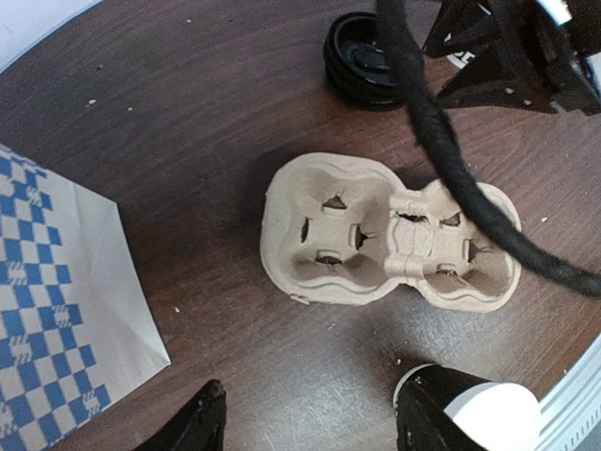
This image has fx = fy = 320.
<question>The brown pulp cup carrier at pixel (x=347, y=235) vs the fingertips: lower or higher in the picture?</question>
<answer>higher</answer>
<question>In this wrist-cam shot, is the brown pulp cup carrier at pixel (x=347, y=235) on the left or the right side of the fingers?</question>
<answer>right</answer>
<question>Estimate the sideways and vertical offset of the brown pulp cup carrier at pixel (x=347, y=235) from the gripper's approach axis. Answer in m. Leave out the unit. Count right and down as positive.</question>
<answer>[0.029, 0.022]</answer>
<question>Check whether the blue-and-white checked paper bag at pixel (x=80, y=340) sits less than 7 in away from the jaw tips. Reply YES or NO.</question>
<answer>YES</answer>
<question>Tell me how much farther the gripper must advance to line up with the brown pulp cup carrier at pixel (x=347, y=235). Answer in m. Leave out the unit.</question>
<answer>0.176</answer>
